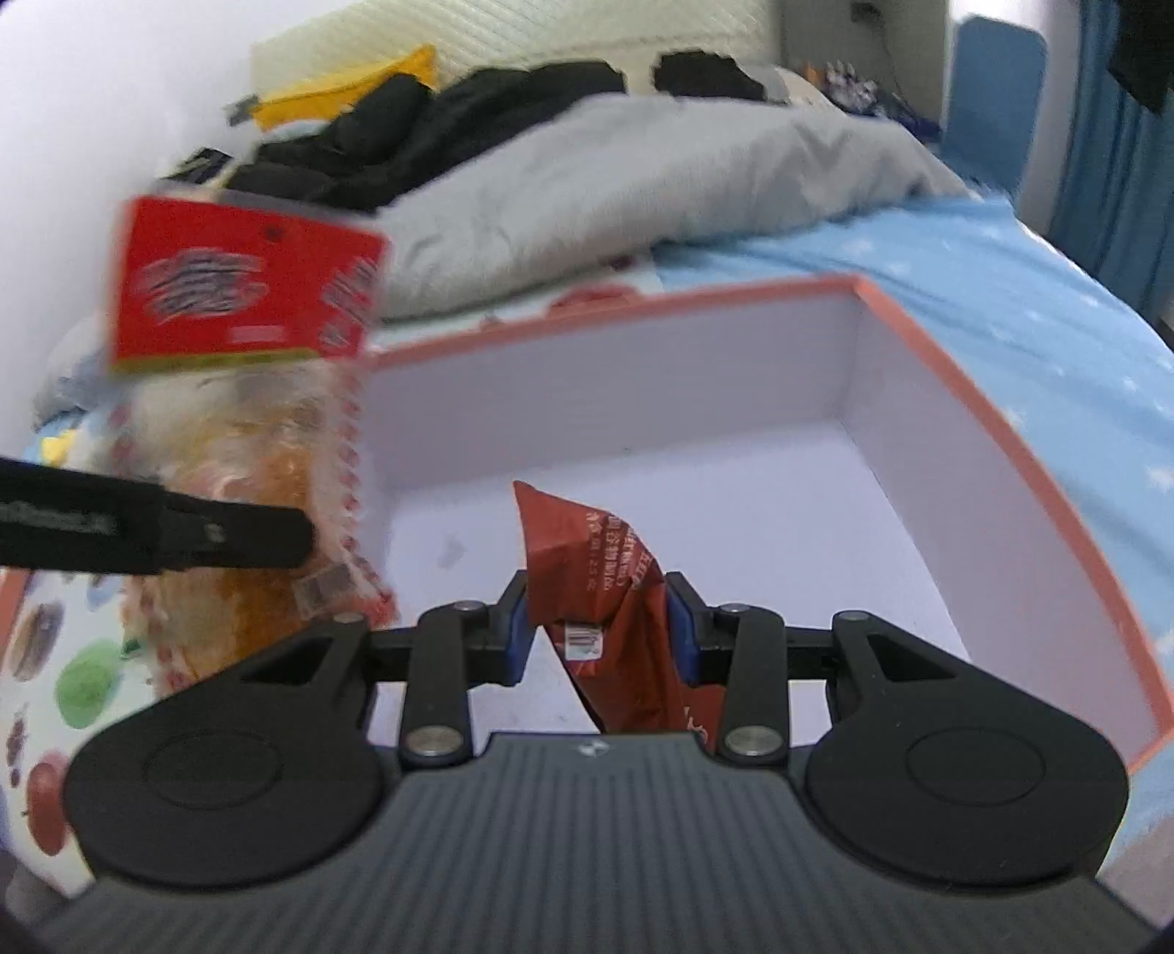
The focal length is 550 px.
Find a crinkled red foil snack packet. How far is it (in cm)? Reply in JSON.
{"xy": [596, 584], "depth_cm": 12.3}
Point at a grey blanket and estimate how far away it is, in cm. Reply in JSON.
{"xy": [625, 173], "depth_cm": 52.8}
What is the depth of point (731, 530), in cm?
31.9
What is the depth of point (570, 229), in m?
0.506
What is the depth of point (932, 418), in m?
0.248
